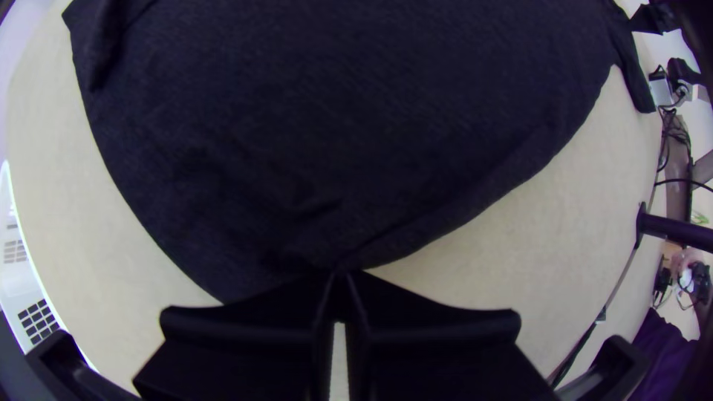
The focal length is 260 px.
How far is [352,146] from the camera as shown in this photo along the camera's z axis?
0.121 metres

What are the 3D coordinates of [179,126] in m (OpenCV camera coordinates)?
(-0.086, -0.043, 0.114)

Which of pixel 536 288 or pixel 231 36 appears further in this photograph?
pixel 536 288

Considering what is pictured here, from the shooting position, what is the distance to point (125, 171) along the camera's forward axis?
4.43 inches

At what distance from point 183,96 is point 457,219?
165 mm

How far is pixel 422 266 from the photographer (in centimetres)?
13.0

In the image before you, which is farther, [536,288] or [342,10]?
[536,288]

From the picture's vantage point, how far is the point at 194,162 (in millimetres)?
117

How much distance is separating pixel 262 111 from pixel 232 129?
18 millimetres

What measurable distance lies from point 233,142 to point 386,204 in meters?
0.082

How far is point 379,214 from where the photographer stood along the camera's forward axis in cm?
12.4

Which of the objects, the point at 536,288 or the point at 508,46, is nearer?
the point at 508,46

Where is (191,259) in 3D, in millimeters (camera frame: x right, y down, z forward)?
(-79, 29, 119)

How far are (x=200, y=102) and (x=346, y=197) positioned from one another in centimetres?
9.3

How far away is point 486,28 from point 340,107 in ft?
0.382

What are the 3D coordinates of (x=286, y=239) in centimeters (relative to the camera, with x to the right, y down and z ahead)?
(-2.6, 1.7, 12.3)

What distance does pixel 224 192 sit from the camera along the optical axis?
120mm

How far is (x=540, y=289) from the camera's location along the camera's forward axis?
0.459ft

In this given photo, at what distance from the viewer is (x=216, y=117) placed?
0.381 feet

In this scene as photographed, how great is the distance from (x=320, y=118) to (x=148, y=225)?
0.373 feet

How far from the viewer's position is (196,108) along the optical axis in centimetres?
11.5
